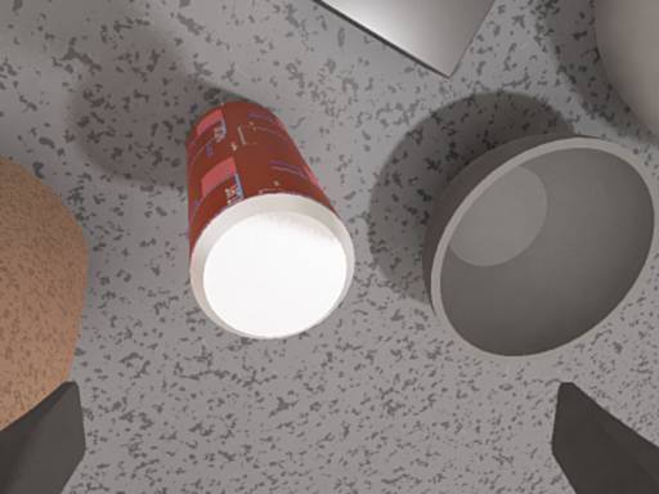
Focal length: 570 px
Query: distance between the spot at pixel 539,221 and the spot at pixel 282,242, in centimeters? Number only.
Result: 23
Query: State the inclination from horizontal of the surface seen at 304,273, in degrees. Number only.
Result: 0
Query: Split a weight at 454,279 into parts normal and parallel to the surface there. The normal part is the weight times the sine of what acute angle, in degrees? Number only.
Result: 37
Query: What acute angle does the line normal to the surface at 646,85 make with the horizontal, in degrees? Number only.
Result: 10
